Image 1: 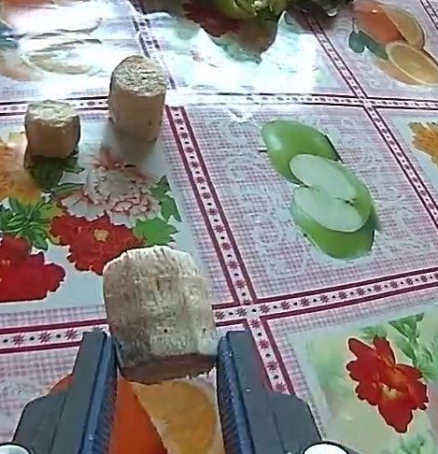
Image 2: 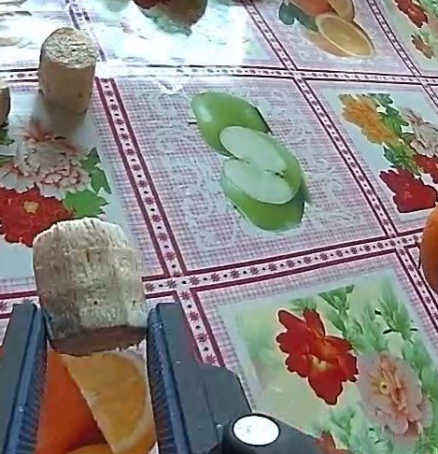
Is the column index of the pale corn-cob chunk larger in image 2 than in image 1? no
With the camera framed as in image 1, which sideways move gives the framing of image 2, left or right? right
